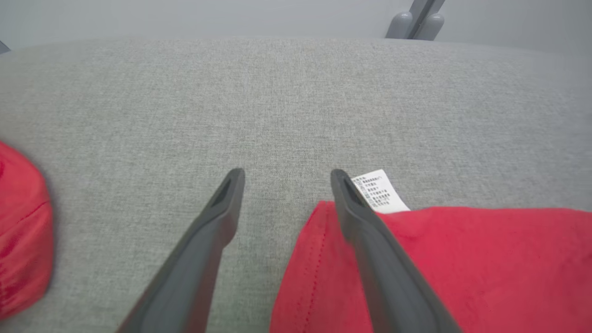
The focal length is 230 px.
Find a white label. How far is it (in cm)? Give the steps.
Position in the image: (375, 191)
Edges: (366, 173), (392, 212)
Span in pixels = √((392 − 366)² + (212 − 173)²) = 47 px
Actual span ≈ 2.8 cm
Depth = focal length × actual span / span in pixels = 230 × 2.8 / 47 = 13.7 cm
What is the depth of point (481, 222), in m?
0.127
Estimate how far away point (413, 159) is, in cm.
15.1
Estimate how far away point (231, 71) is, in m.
0.197
